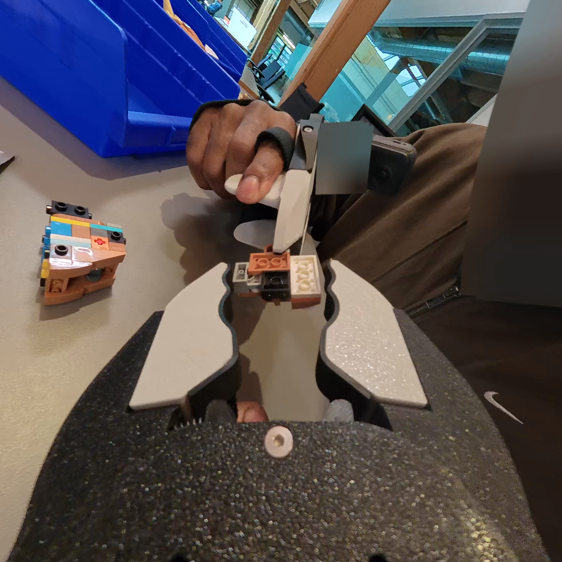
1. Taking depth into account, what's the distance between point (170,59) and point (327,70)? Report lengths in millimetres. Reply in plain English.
Point (170,59) and point (327,70) are 1494mm apart.
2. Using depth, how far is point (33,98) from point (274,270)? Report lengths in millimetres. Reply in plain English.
The vector from point (33,98) to point (274,270) has a length of 271mm.
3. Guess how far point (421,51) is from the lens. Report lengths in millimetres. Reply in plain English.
The z-distance from the camera to point (421,51) is 3399mm.
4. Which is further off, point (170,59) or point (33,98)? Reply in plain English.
From the camera's viewpoint, the farther of point (170,59) and point (33,98) is point (170,59).
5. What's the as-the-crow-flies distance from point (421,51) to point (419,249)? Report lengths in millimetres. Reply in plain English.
Between point (421,51) and point (419,249), the distance is 4893mm.
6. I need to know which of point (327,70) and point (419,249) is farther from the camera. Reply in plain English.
Out of point (327,70) and point (419,249), the one further from the camera is point (327,70).
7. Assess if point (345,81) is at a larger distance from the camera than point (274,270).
Yes.
